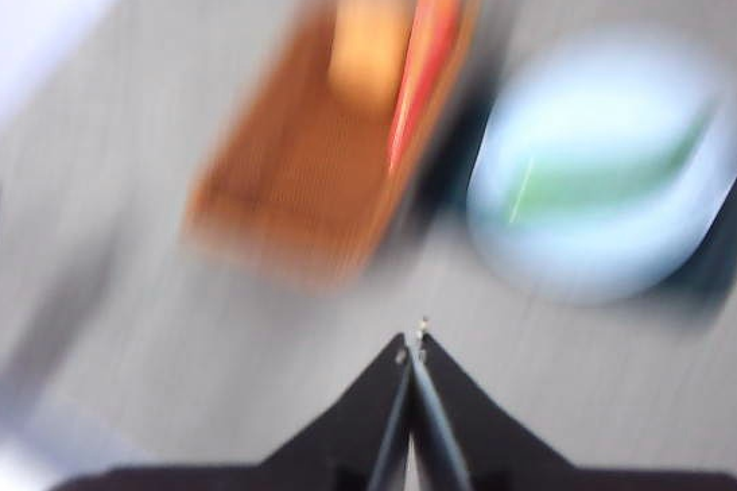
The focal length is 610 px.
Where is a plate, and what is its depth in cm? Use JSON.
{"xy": [605, 254], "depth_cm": 48.2}
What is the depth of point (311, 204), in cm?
57.6
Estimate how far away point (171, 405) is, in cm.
51.9
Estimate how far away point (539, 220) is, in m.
0.51
